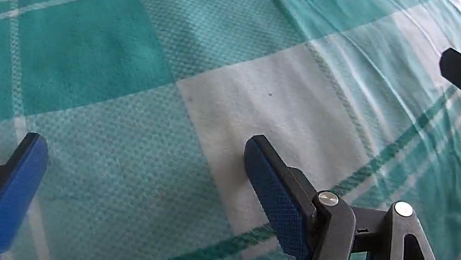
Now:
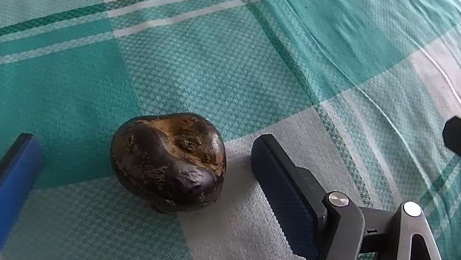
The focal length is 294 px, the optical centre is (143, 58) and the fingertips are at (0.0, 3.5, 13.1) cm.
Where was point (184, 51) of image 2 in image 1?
out of view
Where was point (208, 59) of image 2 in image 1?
[213, 3]
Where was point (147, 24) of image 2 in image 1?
out of view
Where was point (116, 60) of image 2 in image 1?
[135, 3]
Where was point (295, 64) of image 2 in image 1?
[286, 10]
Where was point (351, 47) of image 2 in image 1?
[336, 2]
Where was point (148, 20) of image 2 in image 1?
out of view
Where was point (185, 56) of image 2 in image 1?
[193, 0]
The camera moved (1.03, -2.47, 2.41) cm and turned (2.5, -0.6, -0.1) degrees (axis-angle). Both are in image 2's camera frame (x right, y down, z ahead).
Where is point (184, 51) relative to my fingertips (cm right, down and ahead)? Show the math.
Match in image 1: out of view, so can't triangulate
Depth ≈ 14.4 cm
Right of the camera = (x − centre x) × depth / focal length = (184 − 143) × 14.4 / 294 = 2.0 cm
Down from the camera = (y − centre y) × depth / focal length = (51 − 58) × 14.4 / 294 = -0.3 cm
Offset = (right, down, depth) − fingertips = (2.0, -0.3, 14.4) − (0.0, 3.5, 13.1) = (2.0, -3.8, 1.3) cm
Would the fingertips close on that exact spot? no
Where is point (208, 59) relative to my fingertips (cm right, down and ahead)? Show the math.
Match in image 1: (213, 3)
Lens distortion: small
With the camera's turn undone = (213, 3) rotated by (-2.5, 0.6, 0.1) degrees = (216, 16)
Shift in y = 16 − 59 = -43 px
Pixels from centre = 16 − 58 = -42 px
Depth = (focal length × move down − pixels from centre × move ahead) / shift = (294 × (-2.47) − (-42) × 2.41) / (-43) = (-726.18 − (-101.22)) / (-43) = -624.96 / (-43) = 14.5 cm
Right of the camera = (x − centre x) × depth / focal length = (208 − 143) × 14.5 / 294 = 3.2 cm
Down from the camera = (y − centre y) × depth / focal length = (59 − 58) × 14.5 / 294 = 0.0 cm
Offset = (right, down, depth) − fingertips = (3.2, 0.0, 14.5) − (0.0, 3.5, 13.1) = (3.2, -3.5, 1.4) cm
Would the fingertips close on that exact spot? no
